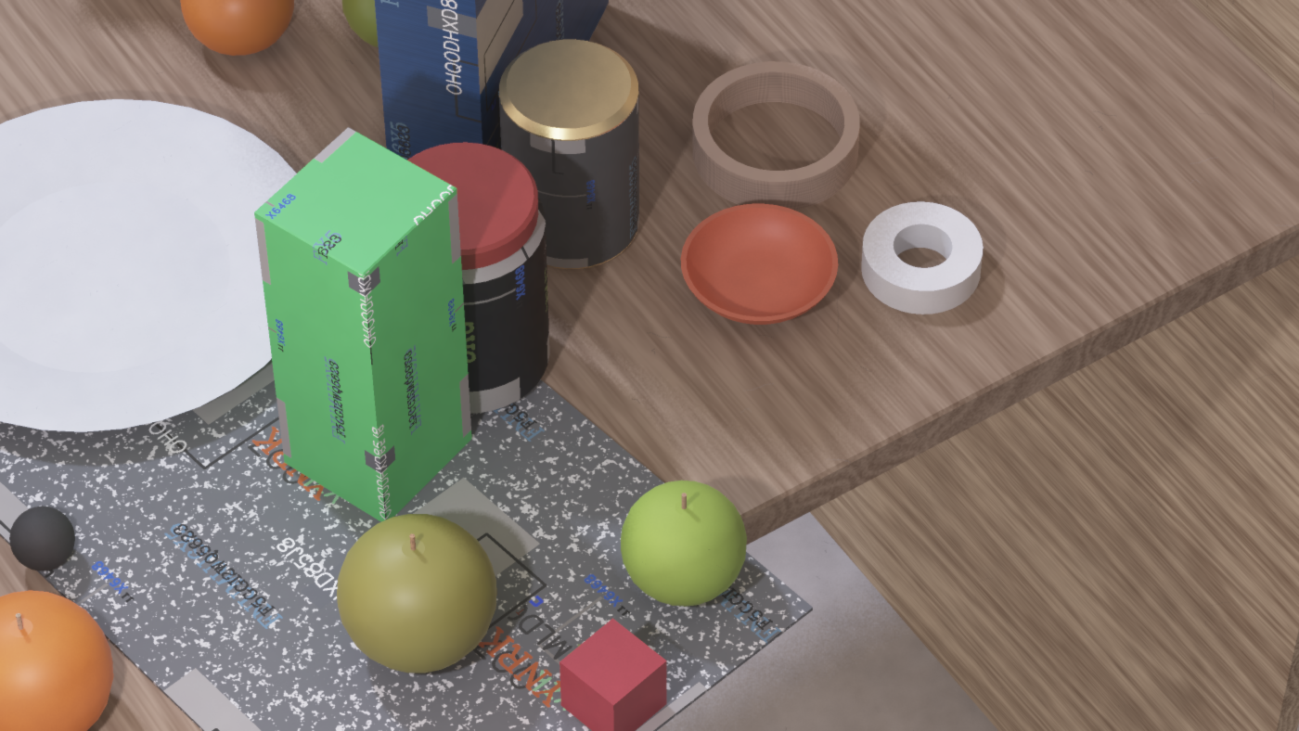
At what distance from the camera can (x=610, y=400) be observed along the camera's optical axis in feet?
6.518

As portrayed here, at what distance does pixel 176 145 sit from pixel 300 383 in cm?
25.3

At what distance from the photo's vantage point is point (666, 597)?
1.871m

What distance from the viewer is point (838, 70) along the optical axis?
2.144 metres

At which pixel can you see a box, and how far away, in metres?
(366, 323), 1.809 metres

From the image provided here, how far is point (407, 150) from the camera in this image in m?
2.030

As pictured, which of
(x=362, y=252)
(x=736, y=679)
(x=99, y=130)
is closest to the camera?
(x=362, y=252)

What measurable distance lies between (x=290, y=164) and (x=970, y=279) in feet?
1.266

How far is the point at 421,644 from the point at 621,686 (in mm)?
99

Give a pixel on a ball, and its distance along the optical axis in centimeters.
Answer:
[42, 538], 188.8 centimeters

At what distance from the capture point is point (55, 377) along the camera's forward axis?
198.6 cm

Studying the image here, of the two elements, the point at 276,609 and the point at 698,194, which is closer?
the point at 276,609

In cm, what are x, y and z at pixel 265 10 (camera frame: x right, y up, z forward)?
(-21.6, 20.0, 211.5)

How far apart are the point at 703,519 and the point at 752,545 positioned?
44.64 inches

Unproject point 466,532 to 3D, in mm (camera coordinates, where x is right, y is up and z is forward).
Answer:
(-90, -82, 1851)

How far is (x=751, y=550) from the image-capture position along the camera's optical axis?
2.987m

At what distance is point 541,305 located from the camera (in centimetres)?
194.5

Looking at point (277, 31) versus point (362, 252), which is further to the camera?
point (277, 31)

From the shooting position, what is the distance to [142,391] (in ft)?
6.474
